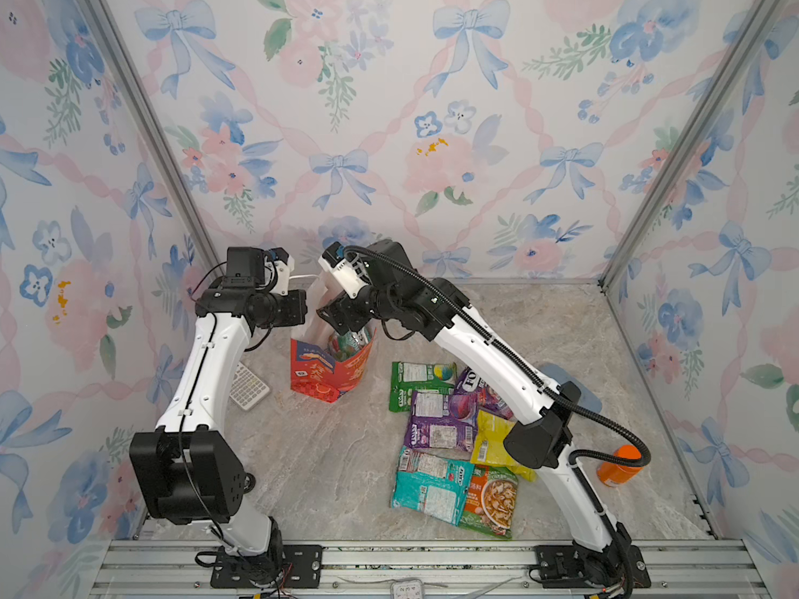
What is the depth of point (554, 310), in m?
1.168
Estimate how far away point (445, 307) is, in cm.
56.7
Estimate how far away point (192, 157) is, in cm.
95.6
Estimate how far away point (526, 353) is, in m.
1.066
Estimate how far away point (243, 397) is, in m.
0.962
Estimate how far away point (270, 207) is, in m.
1.069
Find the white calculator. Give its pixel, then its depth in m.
(248, 389), 0.980 m
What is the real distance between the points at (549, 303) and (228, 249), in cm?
91.3
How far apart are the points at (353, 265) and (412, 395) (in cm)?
41.4
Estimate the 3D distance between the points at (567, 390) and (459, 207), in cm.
66.2
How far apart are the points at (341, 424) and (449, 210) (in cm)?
62.0
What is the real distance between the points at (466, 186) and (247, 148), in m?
0.541
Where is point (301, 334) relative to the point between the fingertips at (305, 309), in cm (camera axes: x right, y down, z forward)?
-0.4, 5.2, -2.2
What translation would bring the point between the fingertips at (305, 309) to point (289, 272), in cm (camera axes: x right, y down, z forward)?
-1.3, -6.6, -8.5
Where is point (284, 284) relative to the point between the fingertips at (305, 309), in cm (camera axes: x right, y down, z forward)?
-1.8, -4.2, -10.1
